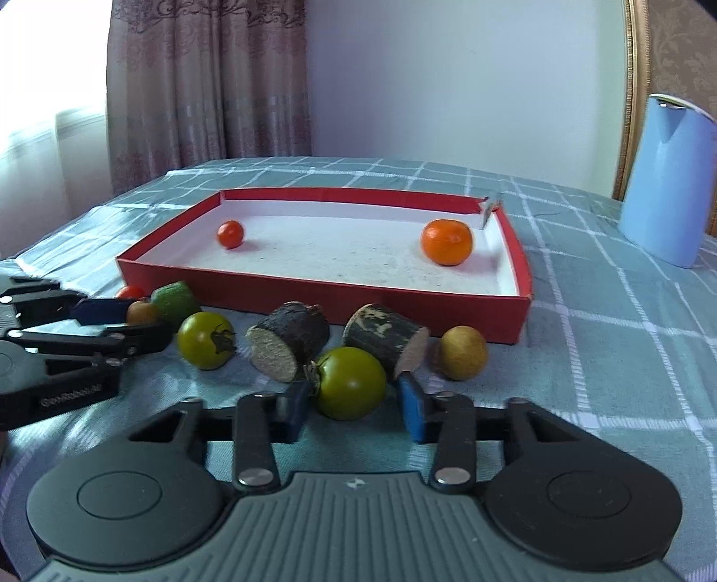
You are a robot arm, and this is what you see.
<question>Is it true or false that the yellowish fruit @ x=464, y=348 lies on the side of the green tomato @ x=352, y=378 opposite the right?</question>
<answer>False.</answer>
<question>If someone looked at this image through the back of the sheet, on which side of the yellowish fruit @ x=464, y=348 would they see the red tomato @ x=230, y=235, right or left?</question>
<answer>Right.</answer>
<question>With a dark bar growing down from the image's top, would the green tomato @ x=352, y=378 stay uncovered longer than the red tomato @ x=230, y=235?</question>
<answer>Yes.</answer>
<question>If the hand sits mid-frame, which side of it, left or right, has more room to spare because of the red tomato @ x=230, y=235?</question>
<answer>Right.</answer>
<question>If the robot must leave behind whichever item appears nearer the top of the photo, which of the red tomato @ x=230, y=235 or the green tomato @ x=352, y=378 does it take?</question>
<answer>The green tomato.</answer>
